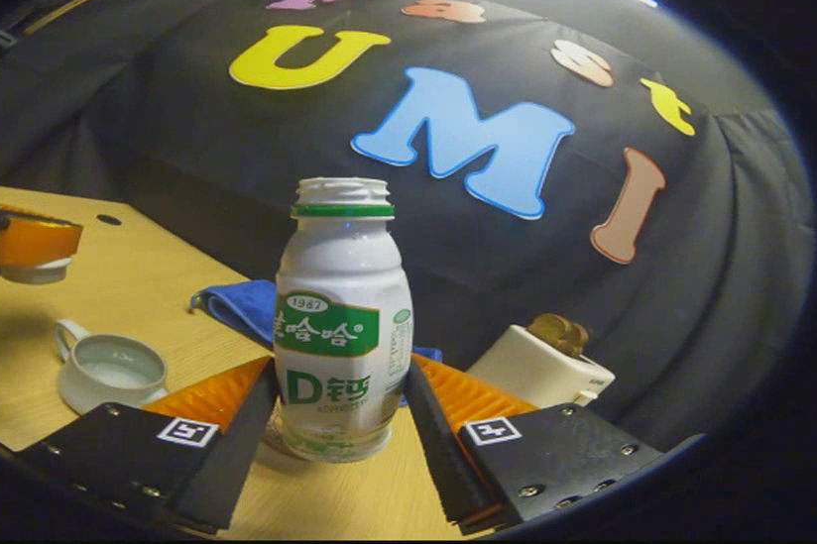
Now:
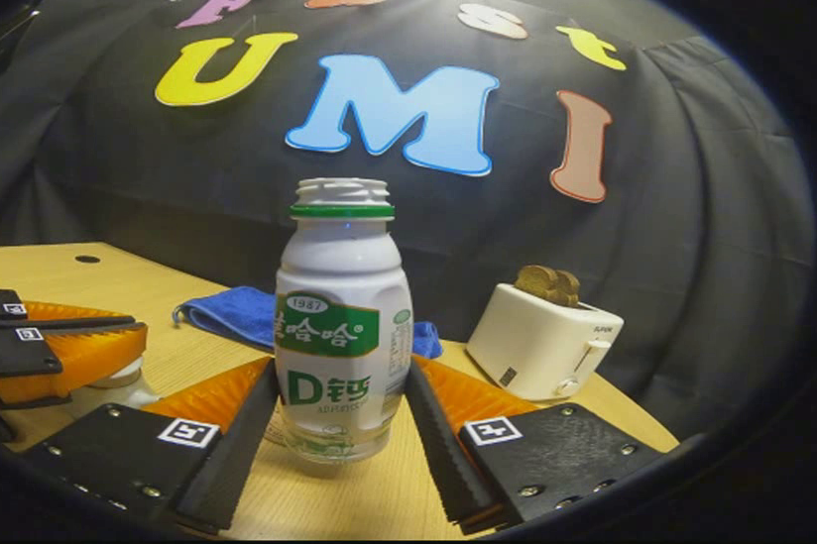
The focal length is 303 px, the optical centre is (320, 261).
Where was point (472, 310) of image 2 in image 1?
[480, 343]
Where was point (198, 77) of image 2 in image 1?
[278, 61]
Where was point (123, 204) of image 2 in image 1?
[167, 169]
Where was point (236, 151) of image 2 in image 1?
[298, 142]
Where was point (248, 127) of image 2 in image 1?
[316, 122]
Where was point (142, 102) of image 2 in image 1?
[213, 74]
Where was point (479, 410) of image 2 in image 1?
on the gripper
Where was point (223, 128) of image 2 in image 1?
[291, 118]
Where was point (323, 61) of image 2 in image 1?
[409, 72]
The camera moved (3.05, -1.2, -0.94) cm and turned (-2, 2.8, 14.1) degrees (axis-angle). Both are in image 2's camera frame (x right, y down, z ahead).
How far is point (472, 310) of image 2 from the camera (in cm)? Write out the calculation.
In image 1: (480, 343)
Lens distortion: too large to triangulate
Depth by eye ≈ 47.3 cm
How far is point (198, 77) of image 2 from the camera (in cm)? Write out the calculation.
In image 1: (278, 61)
Lens distortion: too large to triangulate
Depth by eye ≈ 49.2 cm
